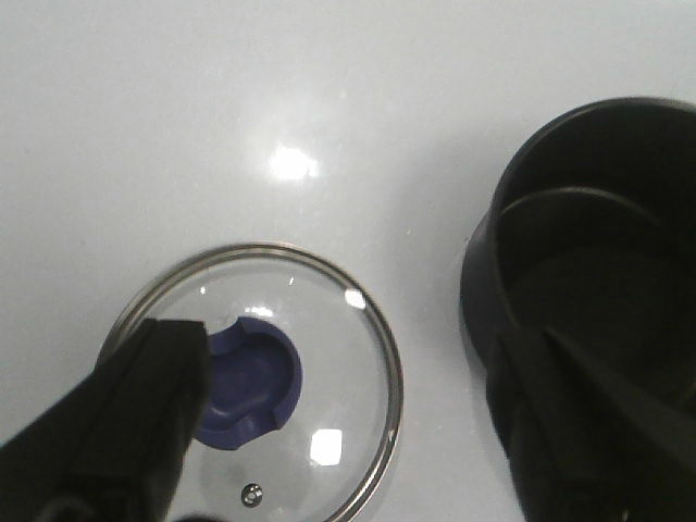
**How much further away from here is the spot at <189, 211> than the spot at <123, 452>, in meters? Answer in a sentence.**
The range offset of the spot at <189, 211> beyond the spot at <123, 452> is 0.275 metres.

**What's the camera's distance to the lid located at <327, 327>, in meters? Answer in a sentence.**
From where the picture was taken, the lid located at <327, 327> is about 0.322 metres away.

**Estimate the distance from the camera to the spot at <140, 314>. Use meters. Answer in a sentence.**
From the lens, the spot at <140, 314> is about 0.319 metres away.

